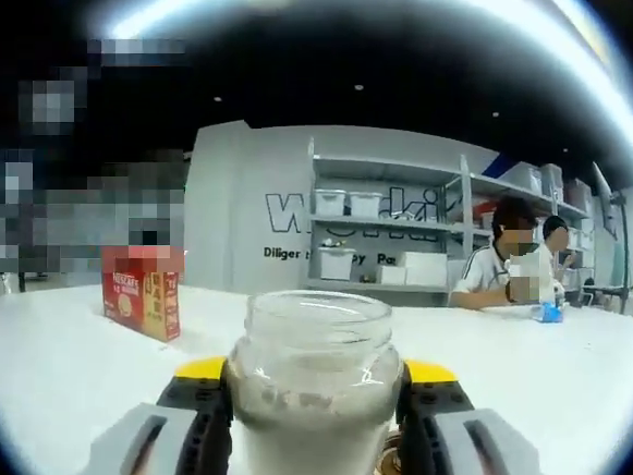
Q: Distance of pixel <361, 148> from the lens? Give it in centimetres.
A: Its depth is about 258.2cm.
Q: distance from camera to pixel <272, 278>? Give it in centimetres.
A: Looks like 259.8cm.
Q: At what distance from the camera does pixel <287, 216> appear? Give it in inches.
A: The depth is 103.3in.
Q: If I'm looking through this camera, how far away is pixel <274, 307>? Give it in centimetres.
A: About 8.6cm.
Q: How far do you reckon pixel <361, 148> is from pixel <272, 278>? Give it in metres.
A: My estimate is 1.858m.
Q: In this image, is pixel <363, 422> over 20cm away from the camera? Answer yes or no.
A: No.
